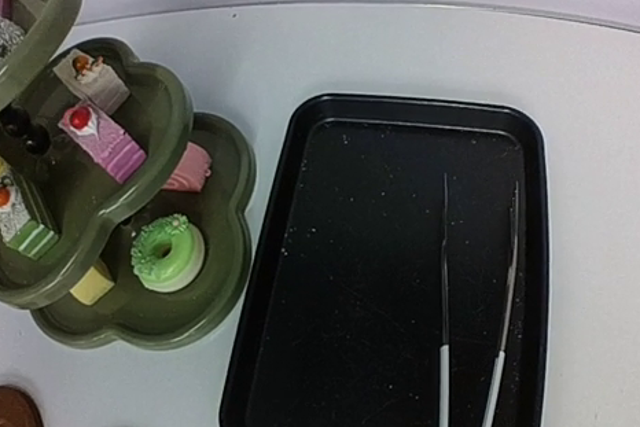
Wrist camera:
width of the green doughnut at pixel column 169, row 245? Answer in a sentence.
The green doughnut at pixel column 169, row 245 has a width of 3 inches.
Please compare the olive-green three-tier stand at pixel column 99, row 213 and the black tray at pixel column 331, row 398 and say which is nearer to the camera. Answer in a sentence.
Between the olive-green three-tier stand at pixel column 99, row 213 and the black tray at pixel column 331, row 398, the one more in the foreground is the olive-green three-tier stand.
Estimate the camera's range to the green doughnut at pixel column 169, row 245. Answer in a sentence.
The green doughnut at pixel column 169, row 245 is at a depth of 16 inches.
